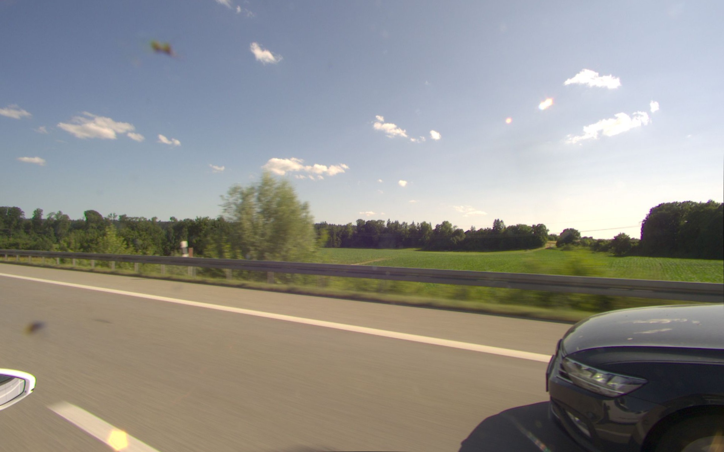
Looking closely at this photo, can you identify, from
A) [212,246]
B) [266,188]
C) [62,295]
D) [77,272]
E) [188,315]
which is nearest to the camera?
[188,315]

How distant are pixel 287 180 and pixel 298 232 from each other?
3.55 meters

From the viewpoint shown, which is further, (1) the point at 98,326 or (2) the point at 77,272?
(2) the point at 77,272

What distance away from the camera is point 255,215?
1979cm

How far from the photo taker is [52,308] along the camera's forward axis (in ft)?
25.0

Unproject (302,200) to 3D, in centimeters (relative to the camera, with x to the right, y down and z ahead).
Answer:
(-328, -168, 2025)

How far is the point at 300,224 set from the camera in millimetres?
19942

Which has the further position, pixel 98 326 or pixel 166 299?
pixel 166 299

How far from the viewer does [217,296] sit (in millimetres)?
9177

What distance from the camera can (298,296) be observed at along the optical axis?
9.10 m

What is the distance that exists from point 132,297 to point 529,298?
10679mm

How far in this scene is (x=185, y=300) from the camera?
8.55 meters

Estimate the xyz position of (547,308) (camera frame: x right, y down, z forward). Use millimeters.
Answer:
(5020, 1967, 10045)

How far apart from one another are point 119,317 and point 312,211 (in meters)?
13.7

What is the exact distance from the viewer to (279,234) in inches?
738

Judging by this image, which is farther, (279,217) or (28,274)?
(279,217)

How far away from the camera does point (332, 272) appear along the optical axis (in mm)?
9824

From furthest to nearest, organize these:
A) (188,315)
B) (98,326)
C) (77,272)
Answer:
(77,272), (188,315), (98,326)

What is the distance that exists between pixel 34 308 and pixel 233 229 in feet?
38.1

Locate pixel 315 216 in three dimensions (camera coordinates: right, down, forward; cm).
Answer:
(-306, -100, 2382)

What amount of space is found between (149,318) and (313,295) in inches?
149

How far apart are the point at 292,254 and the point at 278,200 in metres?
4.29

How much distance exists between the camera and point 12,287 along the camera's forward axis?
10.7m
